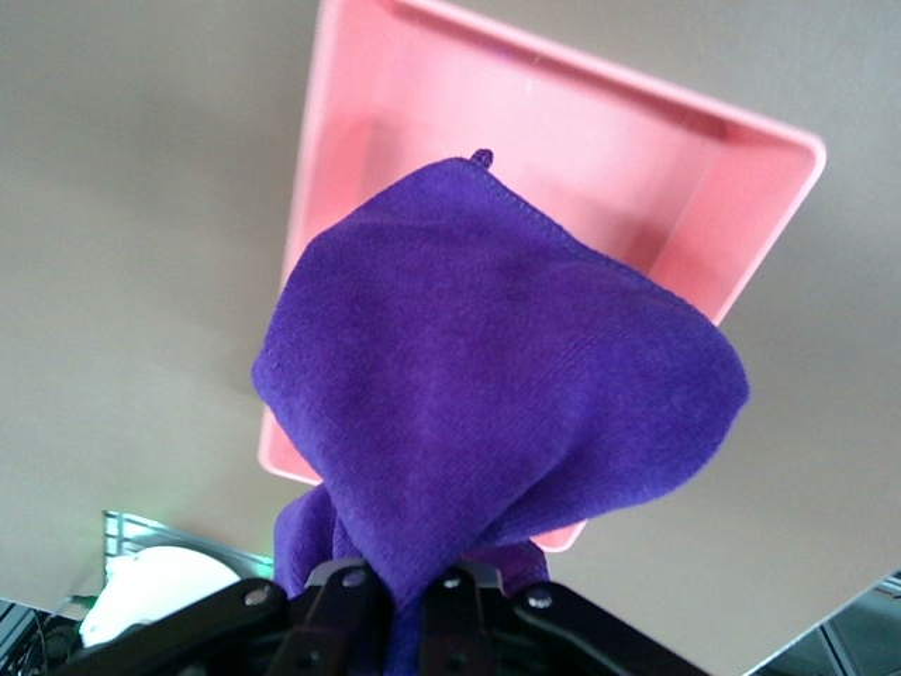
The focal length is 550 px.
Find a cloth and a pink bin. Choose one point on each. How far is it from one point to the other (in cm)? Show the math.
Cloth: pixel (486, 386), depth: about 13.0 cm
Pink bin: pixel (680, 183), depth: about 36.5 cm
Gap in the image plane: about 18.6 cm
Depth gap = 36.5 - 13.0 = 23.5 cm
Distance = sqrt(gap in the image plane^2 + depth gap^2) = sqrt(18.6^2 + 23.5^2) = 30.0 cm
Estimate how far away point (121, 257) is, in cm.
43.5
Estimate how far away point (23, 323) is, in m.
0.48
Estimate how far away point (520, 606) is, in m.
0.11
